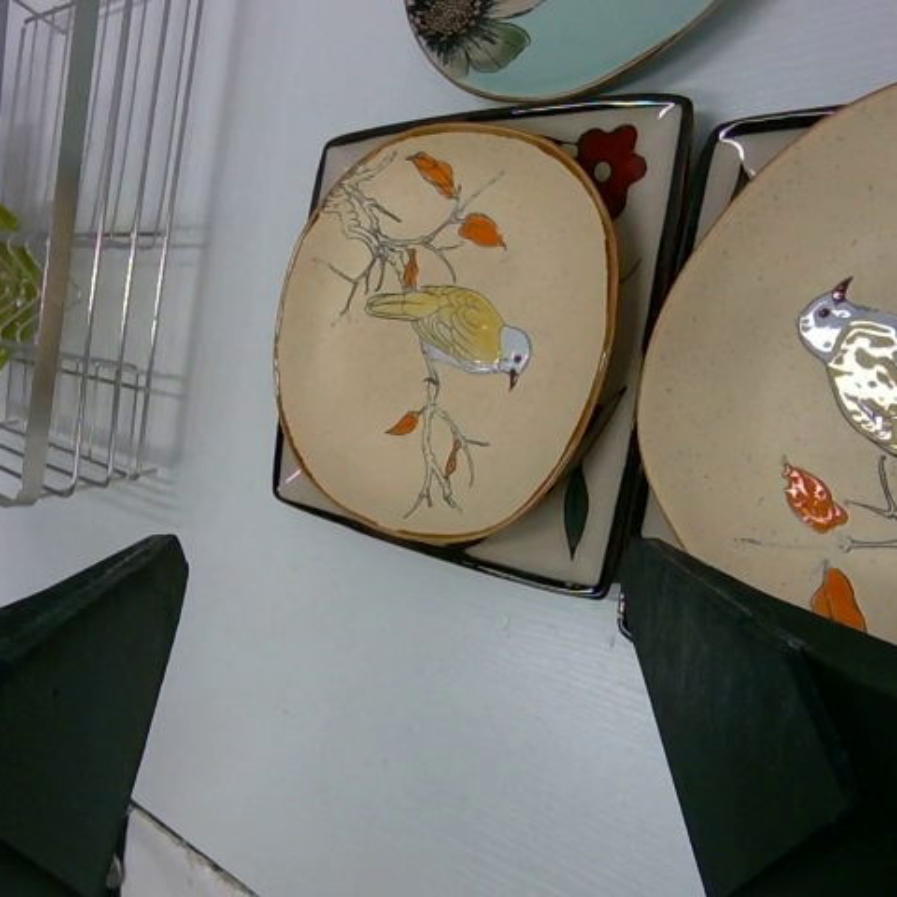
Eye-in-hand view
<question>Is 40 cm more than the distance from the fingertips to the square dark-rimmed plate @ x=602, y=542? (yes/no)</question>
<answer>yes</answer>
